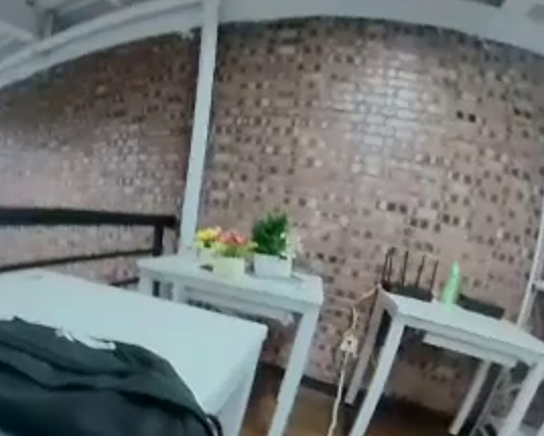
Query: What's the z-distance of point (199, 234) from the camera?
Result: approximately 1543 mm
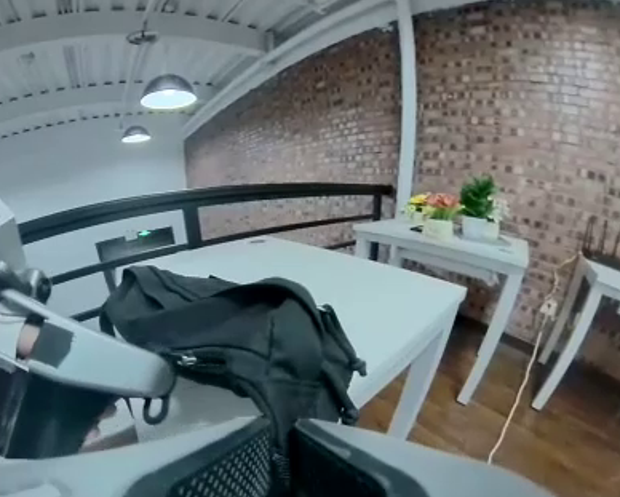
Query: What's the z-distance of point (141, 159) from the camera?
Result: approximately 4552 mm
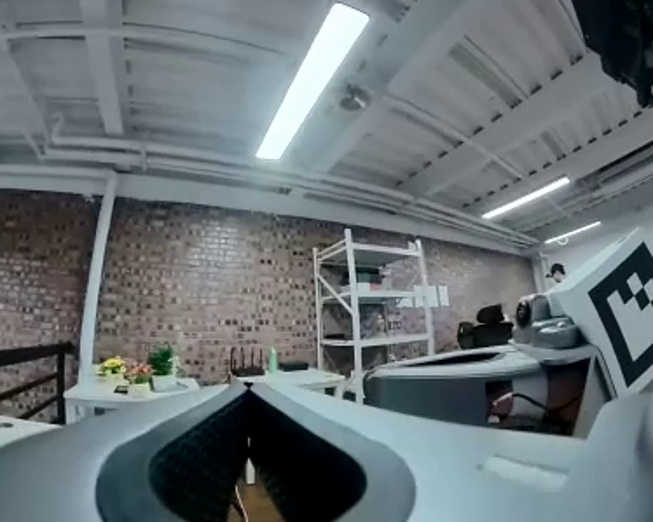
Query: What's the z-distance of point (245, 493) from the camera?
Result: approximately 1380 mm
